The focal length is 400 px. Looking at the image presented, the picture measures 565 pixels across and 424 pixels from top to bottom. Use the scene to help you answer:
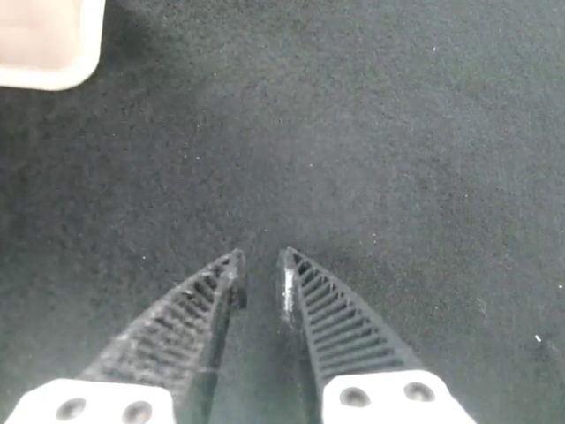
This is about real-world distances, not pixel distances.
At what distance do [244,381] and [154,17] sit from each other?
159mm

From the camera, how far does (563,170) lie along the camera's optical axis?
0.684 feet

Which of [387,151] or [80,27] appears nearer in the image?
[80,27]

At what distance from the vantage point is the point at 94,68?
0.544ft

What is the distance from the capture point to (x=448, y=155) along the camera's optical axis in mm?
196

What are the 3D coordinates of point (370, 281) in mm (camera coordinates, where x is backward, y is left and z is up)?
(-171, -39, -32)

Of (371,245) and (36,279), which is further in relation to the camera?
(371,245)

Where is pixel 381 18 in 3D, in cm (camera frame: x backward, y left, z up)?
(-20.8, -5.4, 9.7)

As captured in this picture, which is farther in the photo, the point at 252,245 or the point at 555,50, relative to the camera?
the point at 555,50

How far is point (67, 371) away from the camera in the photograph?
13.9cm

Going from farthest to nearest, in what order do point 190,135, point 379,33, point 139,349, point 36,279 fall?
point 379,33
point 190,135
point 36,279
point 139,349

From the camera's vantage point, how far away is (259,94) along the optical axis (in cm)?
18.2

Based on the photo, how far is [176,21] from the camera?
0.598 ft

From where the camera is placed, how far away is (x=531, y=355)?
0.18 metres

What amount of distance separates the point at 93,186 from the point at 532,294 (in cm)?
19.8

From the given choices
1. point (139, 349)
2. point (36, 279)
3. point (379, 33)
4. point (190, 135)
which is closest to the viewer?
point (139, 349)

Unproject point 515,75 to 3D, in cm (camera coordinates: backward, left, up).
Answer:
(-21.8, -12.9, 7.1)

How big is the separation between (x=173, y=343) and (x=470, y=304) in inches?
5.51

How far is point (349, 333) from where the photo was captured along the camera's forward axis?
0.307ft

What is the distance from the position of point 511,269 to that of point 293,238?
4.12 inches

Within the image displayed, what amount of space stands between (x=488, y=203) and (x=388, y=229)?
5.5 centimetres

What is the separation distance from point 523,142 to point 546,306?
0.08m

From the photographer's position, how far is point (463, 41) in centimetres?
21.6
